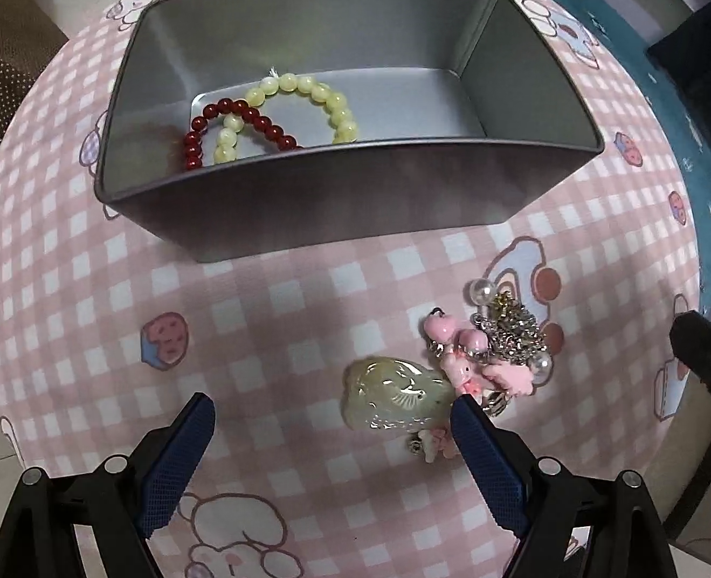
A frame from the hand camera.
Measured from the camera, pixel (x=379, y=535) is 113 millimeters away.
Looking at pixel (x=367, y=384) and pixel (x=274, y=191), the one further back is pixel (x=367, y=384).
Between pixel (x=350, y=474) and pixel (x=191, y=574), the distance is 102 millimeters.
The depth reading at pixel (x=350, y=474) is 117 millimeters.
